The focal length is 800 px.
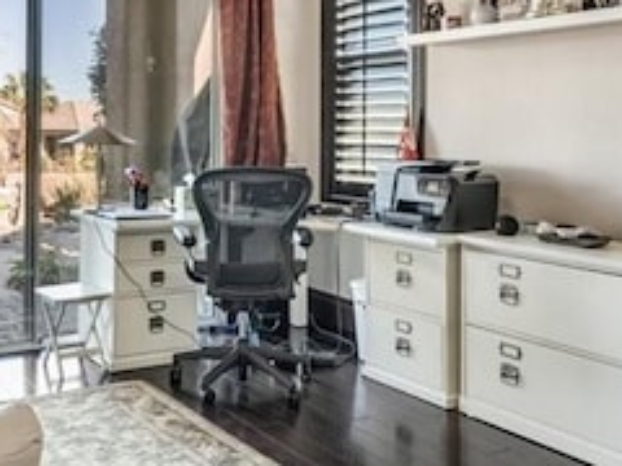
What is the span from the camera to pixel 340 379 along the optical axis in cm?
409

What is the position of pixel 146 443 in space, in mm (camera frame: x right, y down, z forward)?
(-625, 779, 3077)

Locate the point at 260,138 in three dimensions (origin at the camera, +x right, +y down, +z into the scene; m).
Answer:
(-0.30, -0.56, 4.73)

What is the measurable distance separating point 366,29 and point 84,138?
1.77 metres

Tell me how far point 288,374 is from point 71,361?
110 cm

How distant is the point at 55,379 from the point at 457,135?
2298mm

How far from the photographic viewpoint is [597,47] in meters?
3.60

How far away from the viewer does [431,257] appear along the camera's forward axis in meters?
3.75

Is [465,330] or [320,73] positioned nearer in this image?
[465,330]

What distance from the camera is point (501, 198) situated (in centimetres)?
407

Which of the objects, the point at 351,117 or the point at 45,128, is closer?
the point at 45,128

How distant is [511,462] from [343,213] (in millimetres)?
1701

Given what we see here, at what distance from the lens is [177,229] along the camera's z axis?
405 centimetres

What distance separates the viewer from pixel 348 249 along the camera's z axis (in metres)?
4.85

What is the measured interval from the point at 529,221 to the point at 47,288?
7.56ft

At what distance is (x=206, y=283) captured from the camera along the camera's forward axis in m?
3.70

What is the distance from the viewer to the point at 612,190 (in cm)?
364

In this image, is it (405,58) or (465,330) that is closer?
(465,330)

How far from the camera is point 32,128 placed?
160 inches

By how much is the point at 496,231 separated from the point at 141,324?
1.70 metres

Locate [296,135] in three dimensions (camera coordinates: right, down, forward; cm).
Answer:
(-10, -60, 502)
